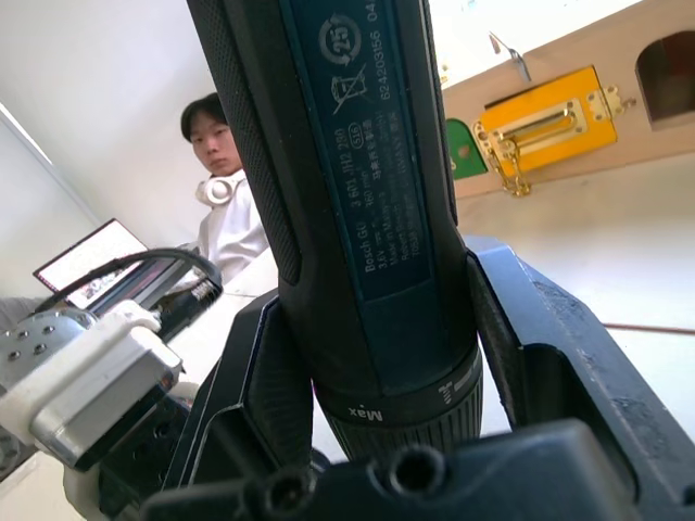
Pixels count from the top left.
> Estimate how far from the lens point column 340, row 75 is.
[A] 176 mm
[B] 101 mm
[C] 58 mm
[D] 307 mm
[C]
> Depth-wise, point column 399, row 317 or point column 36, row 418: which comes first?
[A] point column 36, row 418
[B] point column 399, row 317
[B]
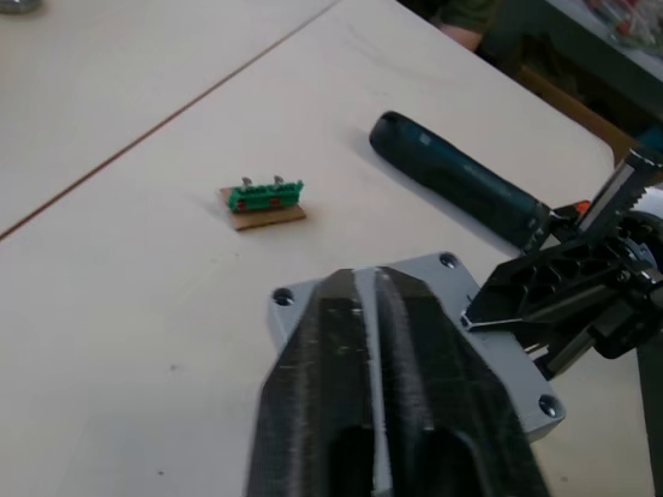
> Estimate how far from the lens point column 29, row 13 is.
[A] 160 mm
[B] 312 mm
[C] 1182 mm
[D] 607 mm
[B]
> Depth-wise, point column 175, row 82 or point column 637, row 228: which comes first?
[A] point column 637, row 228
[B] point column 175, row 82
[A]
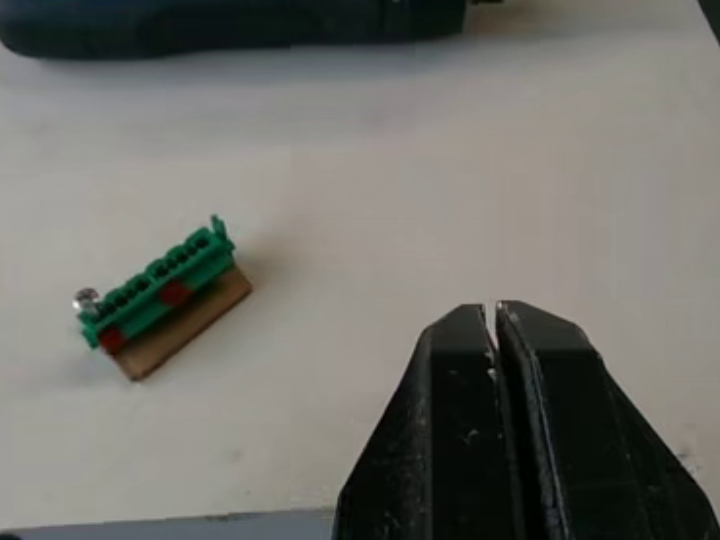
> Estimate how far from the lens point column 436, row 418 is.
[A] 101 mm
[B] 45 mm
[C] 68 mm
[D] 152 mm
[C]
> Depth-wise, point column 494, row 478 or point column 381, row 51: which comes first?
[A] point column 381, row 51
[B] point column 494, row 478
[B]
